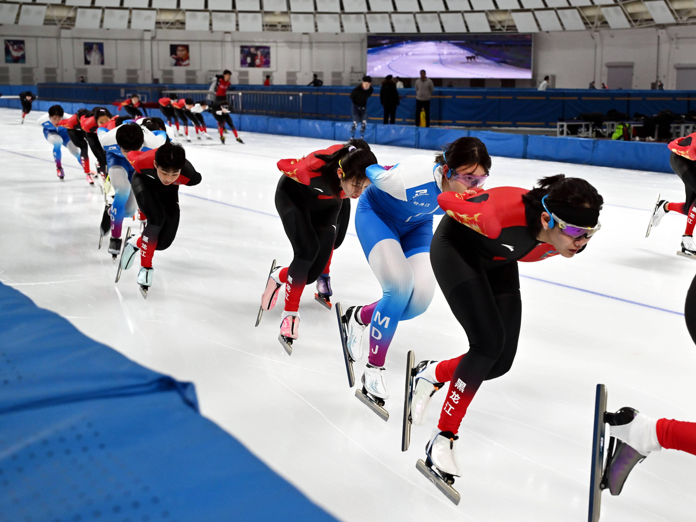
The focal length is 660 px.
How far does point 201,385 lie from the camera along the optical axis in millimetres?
3028

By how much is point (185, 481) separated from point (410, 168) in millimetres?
1803

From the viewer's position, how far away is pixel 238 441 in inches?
55.4

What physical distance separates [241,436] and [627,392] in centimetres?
174

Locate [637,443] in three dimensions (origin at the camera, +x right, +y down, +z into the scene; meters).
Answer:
(0.86, 0.55, 1.97)

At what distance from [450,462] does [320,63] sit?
29.5 metres

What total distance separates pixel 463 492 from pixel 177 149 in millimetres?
2660

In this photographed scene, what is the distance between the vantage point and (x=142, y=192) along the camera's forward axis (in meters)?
4.24

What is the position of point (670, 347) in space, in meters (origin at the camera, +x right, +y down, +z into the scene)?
(1.73, 0.47, 3.54)

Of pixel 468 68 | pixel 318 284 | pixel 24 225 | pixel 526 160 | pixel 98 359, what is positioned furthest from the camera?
pixel 468 68

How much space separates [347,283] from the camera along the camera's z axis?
473 centimetres

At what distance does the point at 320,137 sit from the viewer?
15.8 meters

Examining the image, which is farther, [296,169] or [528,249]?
[296,169]

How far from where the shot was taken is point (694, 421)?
274 centimetres

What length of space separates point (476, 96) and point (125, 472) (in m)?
17.8

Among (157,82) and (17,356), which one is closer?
(17,356)

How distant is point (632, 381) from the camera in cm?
310

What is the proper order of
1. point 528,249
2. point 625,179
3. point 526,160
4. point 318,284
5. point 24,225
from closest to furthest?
point 528,249 < point 318,284 < point 24,225 < point 625,179 < point 526,160

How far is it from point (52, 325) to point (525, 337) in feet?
8.41

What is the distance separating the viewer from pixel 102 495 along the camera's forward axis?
121cm

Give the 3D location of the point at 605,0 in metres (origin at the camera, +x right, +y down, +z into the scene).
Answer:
(9.52, -9.61, 24.28)

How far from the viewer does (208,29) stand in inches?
1137

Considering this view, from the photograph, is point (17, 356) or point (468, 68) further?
point (468, 68)
